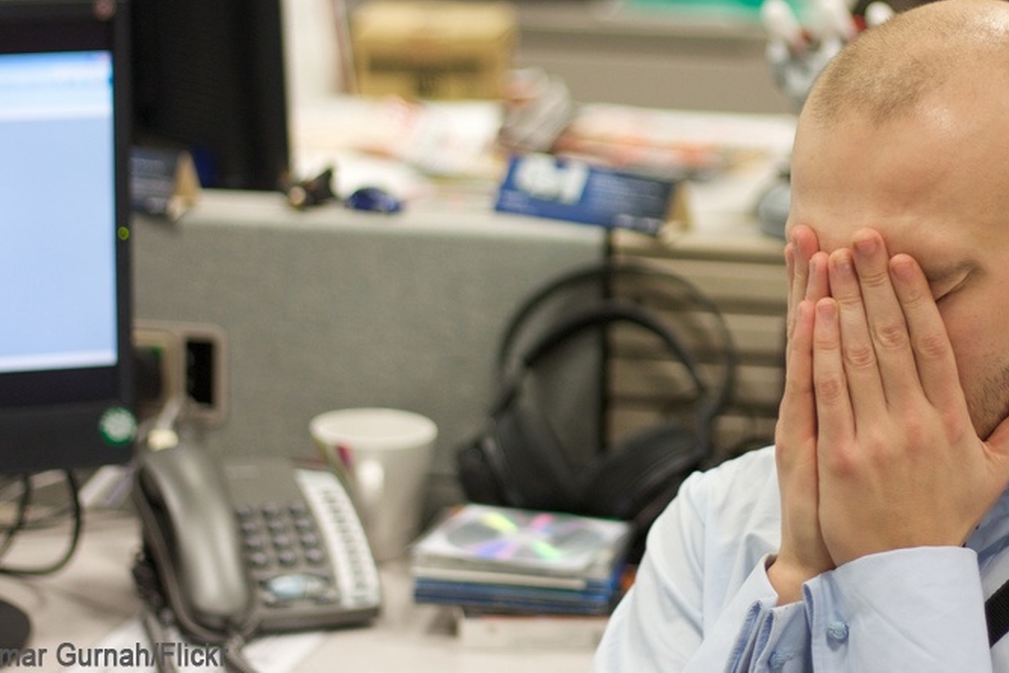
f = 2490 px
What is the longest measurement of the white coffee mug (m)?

It measures roughly 0.11 m.

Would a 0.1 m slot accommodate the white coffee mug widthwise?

Yep.

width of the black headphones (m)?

Looks like 0.17 m.

